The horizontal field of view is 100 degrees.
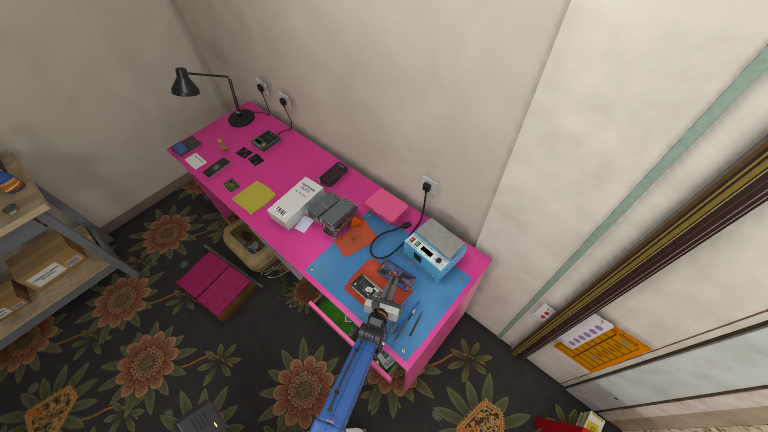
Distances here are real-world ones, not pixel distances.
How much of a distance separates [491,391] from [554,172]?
1.425 meters

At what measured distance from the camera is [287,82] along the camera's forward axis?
1756mm

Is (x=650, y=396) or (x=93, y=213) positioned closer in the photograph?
(x=650, y=396)

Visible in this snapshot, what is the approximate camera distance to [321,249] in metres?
1.530

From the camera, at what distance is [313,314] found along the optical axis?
212.3cm

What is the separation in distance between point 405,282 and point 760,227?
104.8 centimetres

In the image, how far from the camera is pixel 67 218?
2.301 metres

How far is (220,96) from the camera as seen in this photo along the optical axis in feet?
8.769

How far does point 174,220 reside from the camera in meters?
2.611

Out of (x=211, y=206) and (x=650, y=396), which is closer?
(x=650, y=396)

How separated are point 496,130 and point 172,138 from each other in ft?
8.433

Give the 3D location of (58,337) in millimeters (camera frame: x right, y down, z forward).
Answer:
(-2125, 793, 2105)

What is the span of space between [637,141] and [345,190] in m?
1.263

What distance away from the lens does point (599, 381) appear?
152.0 centimetres

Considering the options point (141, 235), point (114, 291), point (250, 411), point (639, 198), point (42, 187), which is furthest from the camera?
point (141, 235)

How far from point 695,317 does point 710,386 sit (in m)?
0.336

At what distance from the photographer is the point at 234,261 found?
2373 mm

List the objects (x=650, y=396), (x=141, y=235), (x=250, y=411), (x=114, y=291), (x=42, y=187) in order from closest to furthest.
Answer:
(x=650, y=396) → (x=250, y=411) → (x=42, y=187) → (x=114, y=291) → (x=141, y=235)

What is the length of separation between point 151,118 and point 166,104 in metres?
0.148

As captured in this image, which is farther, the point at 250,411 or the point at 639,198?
the point at 250,411

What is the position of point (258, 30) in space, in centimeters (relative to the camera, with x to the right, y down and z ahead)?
(-62.7, -92.7, 161.1)

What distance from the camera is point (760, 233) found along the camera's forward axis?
707 millimetres

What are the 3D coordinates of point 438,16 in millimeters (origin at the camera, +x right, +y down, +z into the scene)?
(154, -563, 911)
